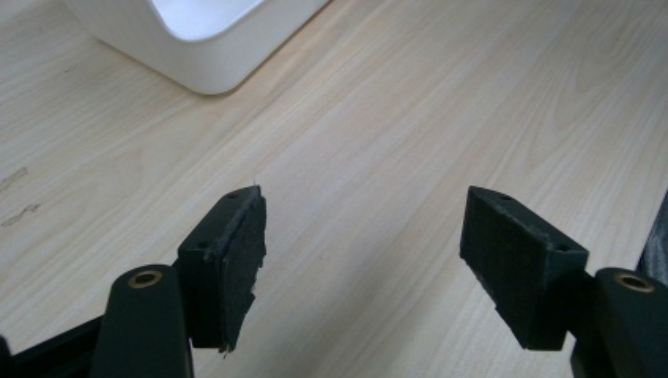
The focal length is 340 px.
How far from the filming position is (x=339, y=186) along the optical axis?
195 mm

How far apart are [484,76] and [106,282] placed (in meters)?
0.261

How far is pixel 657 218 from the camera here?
0.191 m

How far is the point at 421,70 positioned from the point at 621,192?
143mm

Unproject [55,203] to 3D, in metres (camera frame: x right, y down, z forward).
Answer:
(-0.151, 0.008, 0.184)

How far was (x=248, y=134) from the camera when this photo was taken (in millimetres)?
210

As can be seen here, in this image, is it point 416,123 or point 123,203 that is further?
point 416,123

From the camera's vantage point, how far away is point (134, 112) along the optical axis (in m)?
0.215

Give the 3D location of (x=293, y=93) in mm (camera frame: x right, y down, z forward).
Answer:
(-27, -63, 226)

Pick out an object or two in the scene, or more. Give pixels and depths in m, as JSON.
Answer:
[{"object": "tub", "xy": [205, 48], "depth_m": 0.179}]

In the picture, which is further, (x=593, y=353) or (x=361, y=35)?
(x=361, y=35)

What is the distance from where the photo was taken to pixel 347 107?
22.2 centimetres

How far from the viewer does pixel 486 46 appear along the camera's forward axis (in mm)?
255

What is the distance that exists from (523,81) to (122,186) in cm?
26.7

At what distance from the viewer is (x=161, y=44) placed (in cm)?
18.3

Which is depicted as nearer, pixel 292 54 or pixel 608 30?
pixel 292 54

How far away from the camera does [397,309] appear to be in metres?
0.164
